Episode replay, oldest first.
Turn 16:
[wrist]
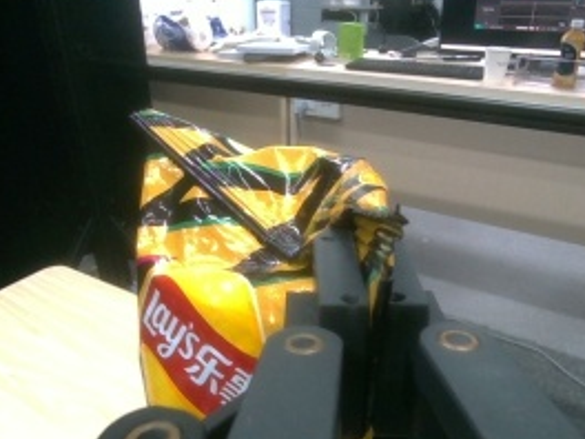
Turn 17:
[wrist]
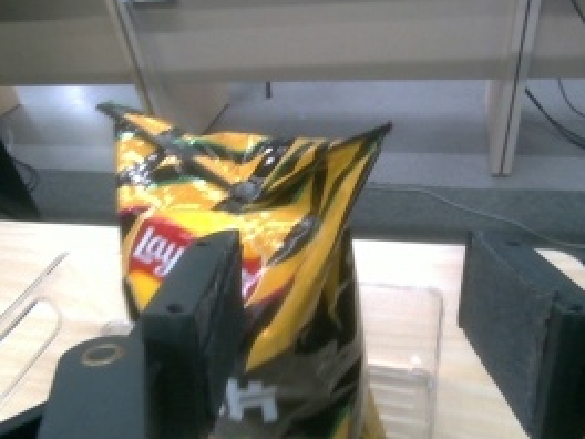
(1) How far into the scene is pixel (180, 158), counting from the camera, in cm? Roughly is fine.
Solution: ~22 cm
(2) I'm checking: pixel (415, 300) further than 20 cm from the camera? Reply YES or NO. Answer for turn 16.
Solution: NO
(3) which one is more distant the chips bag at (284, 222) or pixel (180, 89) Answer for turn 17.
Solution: pixel (180, 89)
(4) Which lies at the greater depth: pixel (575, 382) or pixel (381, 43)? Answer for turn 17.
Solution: pixel (381, 43)
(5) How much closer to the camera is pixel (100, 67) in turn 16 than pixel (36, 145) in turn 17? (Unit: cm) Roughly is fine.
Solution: 74 cm
